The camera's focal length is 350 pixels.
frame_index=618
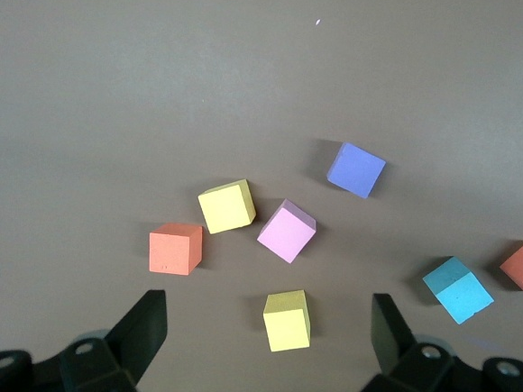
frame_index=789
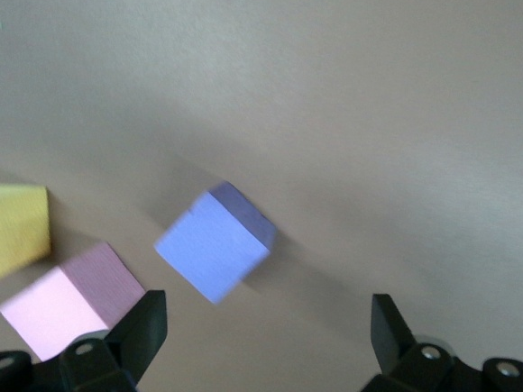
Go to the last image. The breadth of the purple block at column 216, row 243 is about 8.0 cm.
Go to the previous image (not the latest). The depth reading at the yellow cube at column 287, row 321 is 51.6 cm.
